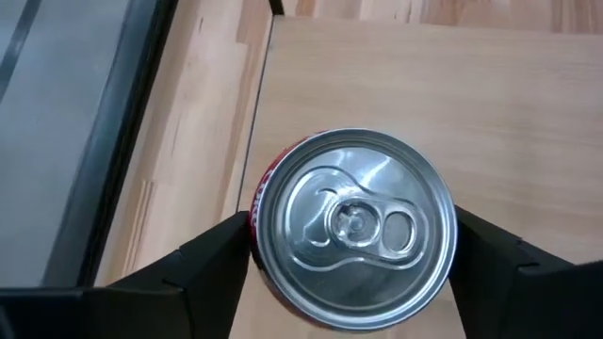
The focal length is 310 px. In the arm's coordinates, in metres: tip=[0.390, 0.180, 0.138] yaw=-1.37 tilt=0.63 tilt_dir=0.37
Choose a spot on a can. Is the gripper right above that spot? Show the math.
Can: at (352, 221)
Spot straight below the gripper: (331, 225)
Gap right in the image: about 0.007 m
Gap up in the image: about -0.001 m
Image right, in the arm's axes = (cos(yaw), sin(yaw)) = (cos(-1.37), sin(-1.37)) = (0.199, -0.980)
Image up, in the arm's axes = (-sin(yaw), cos(yaw)) = (0.980, 0.199)
Move = gap right * image right + gap up * image up = 0.007 * (0.199, -0.980) + (-0.001) * (0.980, 0.199) = (0.000, -0.007) m
Target = tip + move = (0.390, 0.180) + (0.000, -0.007) = (0.390, 0.173) m
Length of the move = sqrt(0.000^2 + (-0.007)^2) = 0.007 m
Lined up (within 0.02 m)? 0.007 < 0.02, so yes
